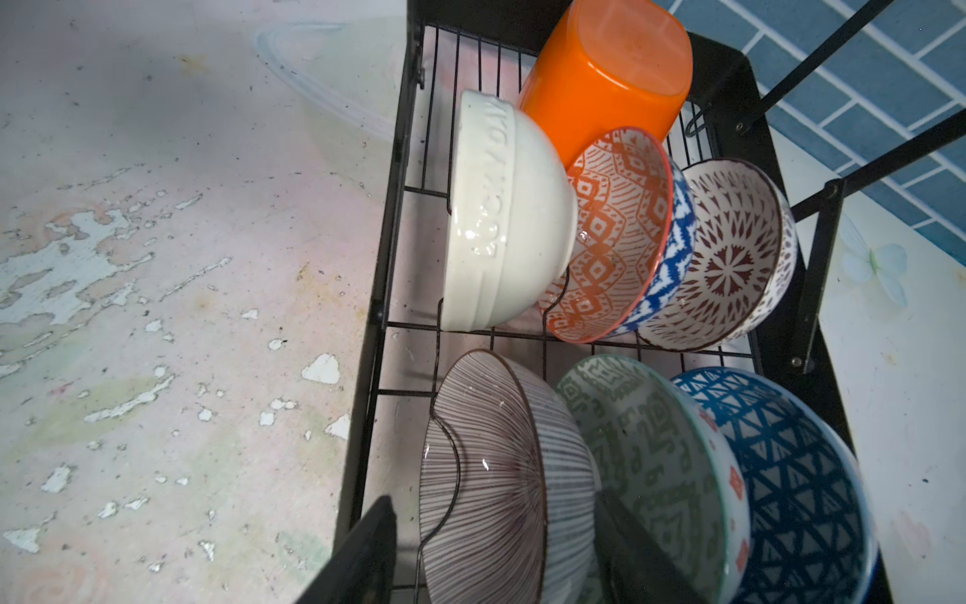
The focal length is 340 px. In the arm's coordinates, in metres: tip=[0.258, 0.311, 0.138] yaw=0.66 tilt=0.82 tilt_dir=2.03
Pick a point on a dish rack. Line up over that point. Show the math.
Dish rack: at (474, 43)
Spot straight below the gripper: (449, 475)
Gap right in the image ≈ 0.012 m
Gap up in the image ≈ 0.325 m
Image right, in the arm's axes = (cos(yaw), sin(yaw)) = (cos(0.66), sin(0.66)) = (0.790, 0.613)
Image up, in the arm's axes = (-sin(yaw), cos(yaw)) = (-0.613, 0.790)
Move = gap right × image right + gap up × image up = 0.012 × (0.790, 0.613) + 0.325 × (-0.613, 0.790) = (-0.190, 0.264) m
Target = tip + move = (0.258, 0.311) + (-0.190, 0.264) = (0.068, 0.575) m
Length of the move = √((-0.190)² + 0.264²) = 0.325 m
Lined up before the move (within 0.02 m)? 0.325 ≥ 0.02, so no
